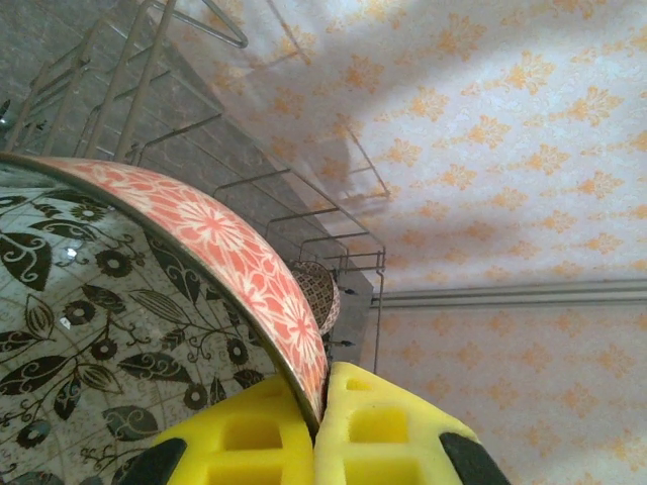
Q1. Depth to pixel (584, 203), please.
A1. around 60.1 centimetres

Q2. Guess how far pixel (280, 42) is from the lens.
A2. around 51.1 centimetres

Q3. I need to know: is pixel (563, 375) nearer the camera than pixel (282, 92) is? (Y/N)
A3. N

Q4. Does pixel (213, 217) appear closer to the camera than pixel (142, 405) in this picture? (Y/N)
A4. Y

